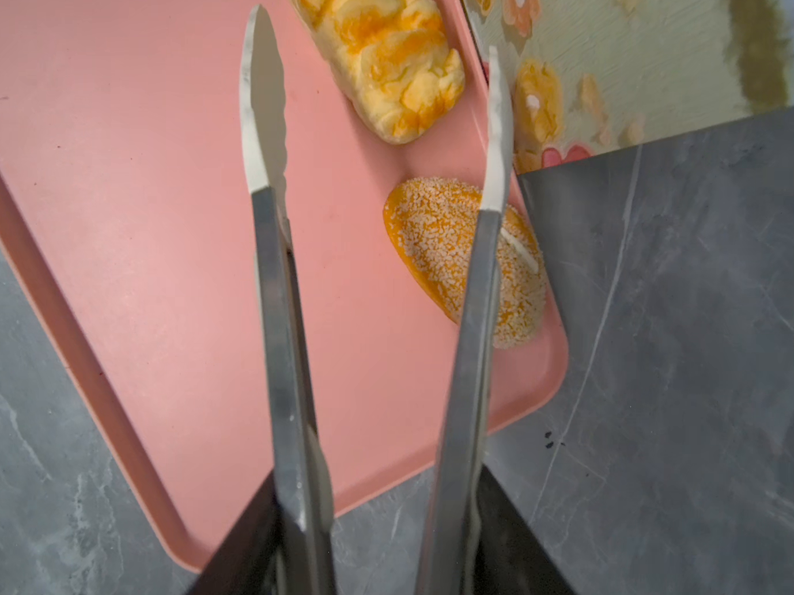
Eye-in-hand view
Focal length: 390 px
Q: Do you know how far the fingertips are from the pink tray seen at (68, 37)?
A: 52.6 centimetres
B: 24.9 centimetres
C: 111.1 centimetres
A: B
